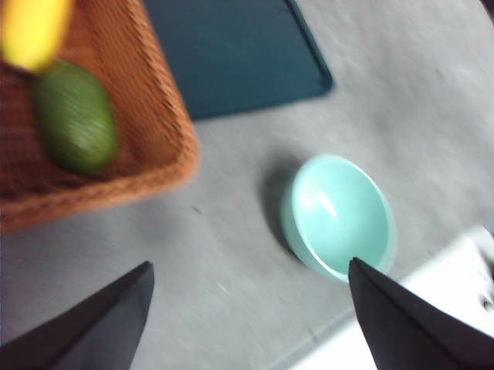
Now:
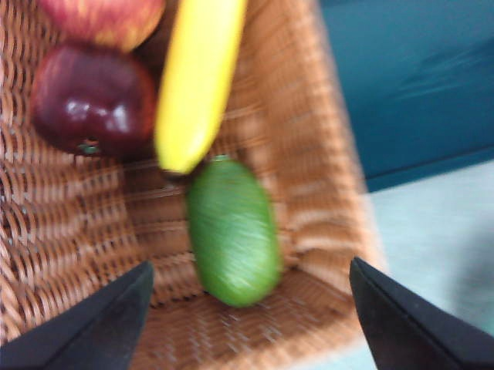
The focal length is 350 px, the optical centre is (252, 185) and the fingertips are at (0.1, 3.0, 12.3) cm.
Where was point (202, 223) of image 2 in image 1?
[49, 102]
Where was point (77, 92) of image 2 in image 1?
out of view
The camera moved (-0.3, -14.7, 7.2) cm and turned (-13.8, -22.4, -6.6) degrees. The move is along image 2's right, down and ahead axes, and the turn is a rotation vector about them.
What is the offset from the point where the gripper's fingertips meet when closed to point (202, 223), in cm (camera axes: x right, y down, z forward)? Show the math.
In image 1: (49, 102)
Lens distortion: small
Without the rotation = (49, 102) rotated by (13.8, 22.4, 6.6) degrees = (209, 8)
Parallax in y = 8 - 223 = -215 px
Pixels from centre = 8 - 185 = -177 px
Depth = (focal length * move down - pixels from centre * move ahead) / parallax = (350 * (-14.7) - (-177) * 7.2) / (-215) = (-5145 - (-1274.4)) / (-215) = -3870.6 / (-215) = 18.0 cm
Right of the camera = (x - centre x) * depth / focal length = (202 - 252) * 18.0 / 350 = -2.6 cm
Down from the camera = (y - centre y) * depth / focal length = (223 - 185) * 18.0 / 350 = 2.0 cm
From the fingertips = (right, down, depth) - fingertips = (-2.6, 2.0, 18.0) - (0.1, 3.0, 12.3) = (-2.7, -1.0, 5.7) cm
Between the fingers? no
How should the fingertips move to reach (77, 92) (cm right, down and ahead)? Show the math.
In image 1: out of view, so can't triangulate
Depth by eye: about 17.0 cm
Right of the camera = (x - centre x) * depth / focal length = (77 - 252) * 17.0 / 350 = -8.5 cm
Down from the camera = (y - centre y) * depth / focal length = (92 - 185) * 17.0 / 350 = -4.5 cm
From the fingertips = (right, down, depth) - fingertips = (-8.5, -4.5, 17.0) - (0.1, 3.0, 12.3) = (-8.6, -7.5, 4.7) cm
Between the fingers? no
